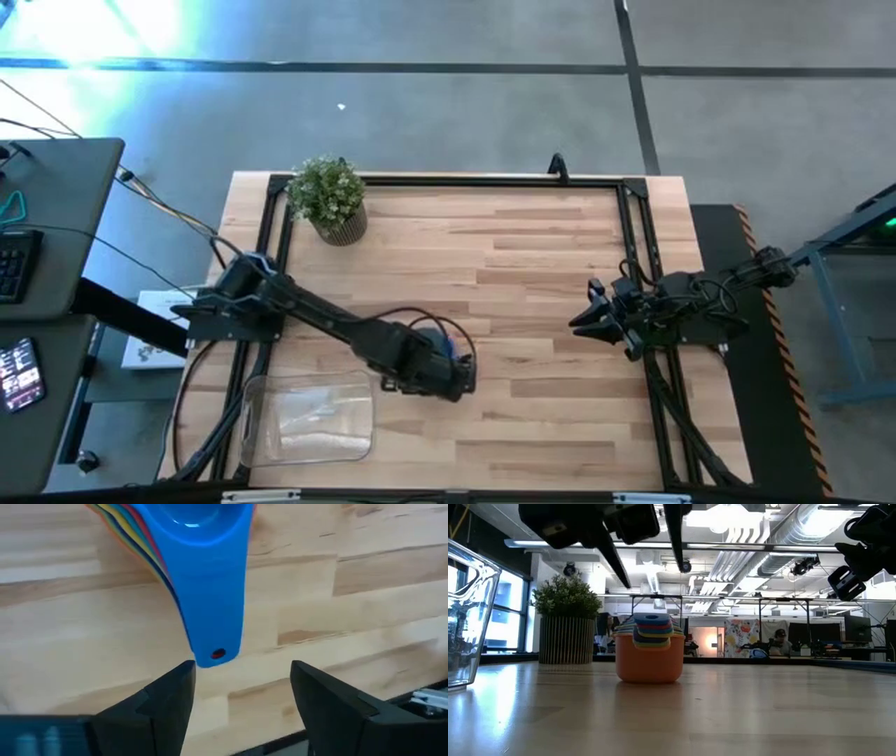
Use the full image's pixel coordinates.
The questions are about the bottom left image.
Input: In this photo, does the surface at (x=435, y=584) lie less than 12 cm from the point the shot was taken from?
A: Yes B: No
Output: B
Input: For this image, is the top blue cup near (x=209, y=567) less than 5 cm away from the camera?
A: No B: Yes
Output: A
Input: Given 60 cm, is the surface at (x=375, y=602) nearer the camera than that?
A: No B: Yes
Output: B
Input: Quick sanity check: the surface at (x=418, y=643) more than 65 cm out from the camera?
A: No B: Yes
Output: A
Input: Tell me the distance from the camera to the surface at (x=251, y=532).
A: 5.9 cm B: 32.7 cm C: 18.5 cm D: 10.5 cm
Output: C
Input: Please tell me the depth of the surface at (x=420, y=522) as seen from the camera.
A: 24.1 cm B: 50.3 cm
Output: A
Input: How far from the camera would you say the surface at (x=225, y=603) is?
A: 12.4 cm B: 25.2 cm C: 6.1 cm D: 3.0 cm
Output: A
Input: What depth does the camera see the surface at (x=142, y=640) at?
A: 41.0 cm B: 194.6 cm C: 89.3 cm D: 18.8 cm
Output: D
